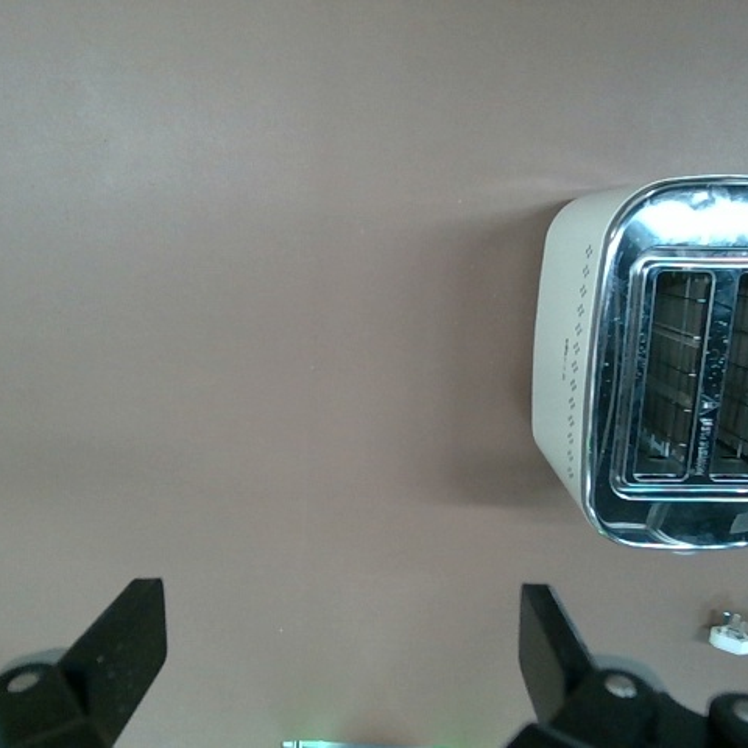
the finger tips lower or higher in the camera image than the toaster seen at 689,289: lower
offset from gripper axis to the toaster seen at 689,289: 0.213 m right, 0.090 m up
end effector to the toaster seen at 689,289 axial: 0.242 m
